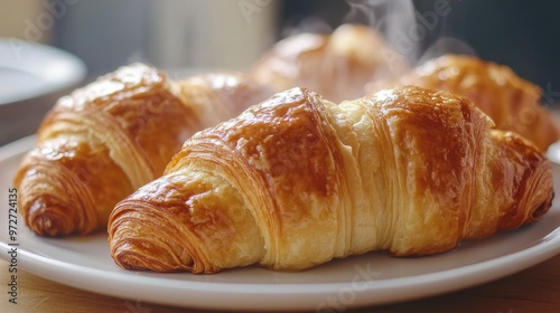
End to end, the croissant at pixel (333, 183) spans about 140 millimeters.
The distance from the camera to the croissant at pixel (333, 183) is 389 millimeters.
